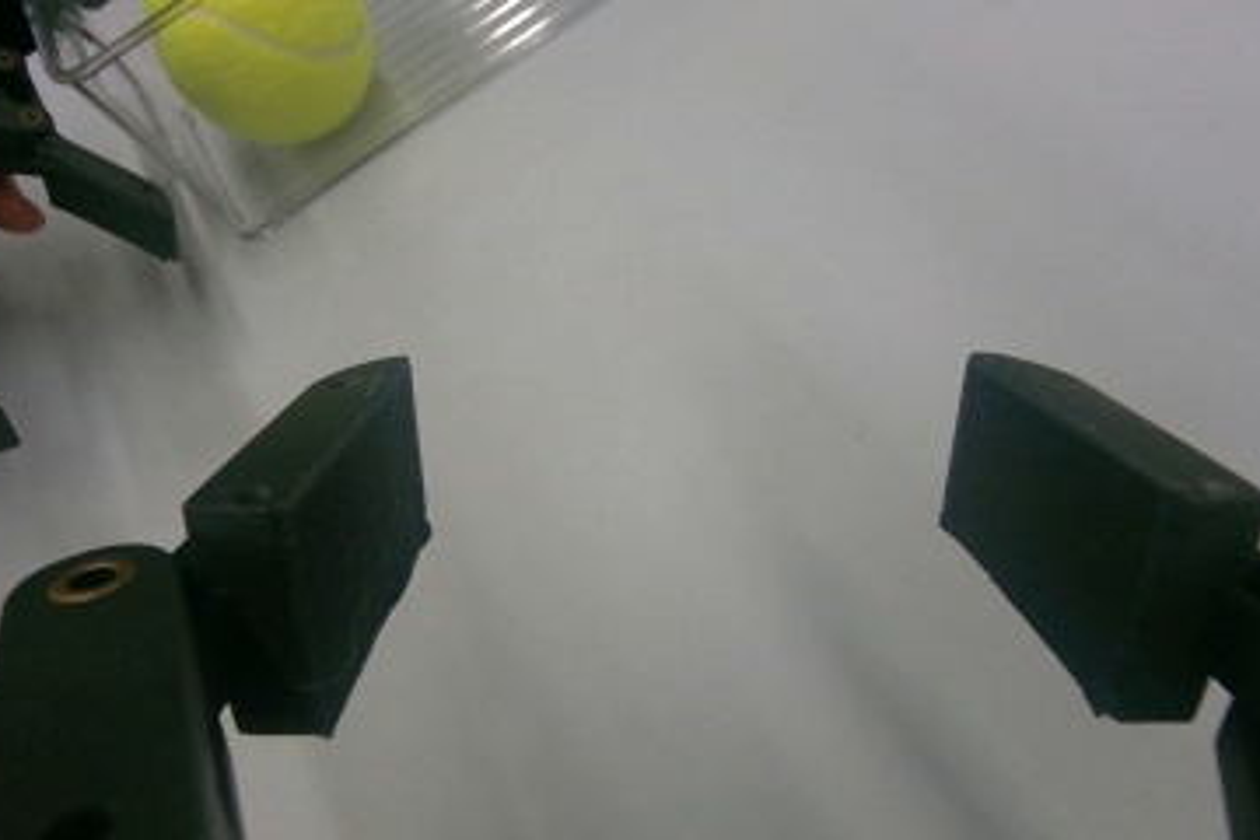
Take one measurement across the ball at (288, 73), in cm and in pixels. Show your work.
True size ≈ 6.2 cm
Edge pixels: (166, 73), (372, 73)
Size in pixels = 372 - 166 = 206 px
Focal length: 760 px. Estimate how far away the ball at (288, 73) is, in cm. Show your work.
Distance = focal length × true size / size in pixels = 760 × 6.2 / 206 = 22.9 cm
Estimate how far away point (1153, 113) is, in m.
0.196
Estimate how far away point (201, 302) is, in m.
0.261
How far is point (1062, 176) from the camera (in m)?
0.195
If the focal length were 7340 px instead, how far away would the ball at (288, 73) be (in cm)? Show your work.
Distance = focal length × true size / size in pixels = 7340 × 6.2 / 206 = 220.9 cm
